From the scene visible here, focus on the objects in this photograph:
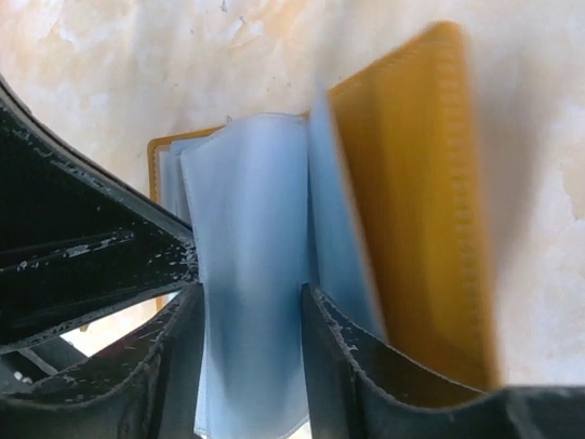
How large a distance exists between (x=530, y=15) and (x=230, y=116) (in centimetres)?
10.7

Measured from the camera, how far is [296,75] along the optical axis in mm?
175

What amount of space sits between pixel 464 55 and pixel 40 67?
22.1 centimetres

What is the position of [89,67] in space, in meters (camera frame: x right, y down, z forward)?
(-0.103, -0.077, 0.230)

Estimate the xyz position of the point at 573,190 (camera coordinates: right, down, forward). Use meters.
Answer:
(0.078, -0.008, 0.134)

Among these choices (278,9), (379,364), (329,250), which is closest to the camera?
(379,364)

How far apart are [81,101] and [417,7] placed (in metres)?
0.169

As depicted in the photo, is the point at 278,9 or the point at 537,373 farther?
the point at 278,9

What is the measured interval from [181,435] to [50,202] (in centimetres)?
7.8

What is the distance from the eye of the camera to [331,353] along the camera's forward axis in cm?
9.2

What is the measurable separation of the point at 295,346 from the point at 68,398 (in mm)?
87

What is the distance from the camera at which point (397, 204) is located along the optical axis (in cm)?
13.7

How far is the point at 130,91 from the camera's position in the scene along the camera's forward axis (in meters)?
0.216

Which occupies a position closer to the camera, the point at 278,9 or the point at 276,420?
the point at 276,420

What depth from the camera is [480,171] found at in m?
0.145

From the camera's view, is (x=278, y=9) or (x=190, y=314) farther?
(x=278, y=9)

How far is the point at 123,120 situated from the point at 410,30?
135mm

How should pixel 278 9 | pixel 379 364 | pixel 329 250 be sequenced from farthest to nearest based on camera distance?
pixel 278 9 > pixel 329 250 > pixel 379 364

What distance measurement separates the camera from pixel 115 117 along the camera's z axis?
222 mm

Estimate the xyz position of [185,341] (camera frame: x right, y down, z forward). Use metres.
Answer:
(-0.024, 0.027, 0.103)

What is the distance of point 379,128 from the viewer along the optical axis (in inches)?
5.53

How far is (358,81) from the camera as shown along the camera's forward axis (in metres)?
0.151

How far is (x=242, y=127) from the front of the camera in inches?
5.47
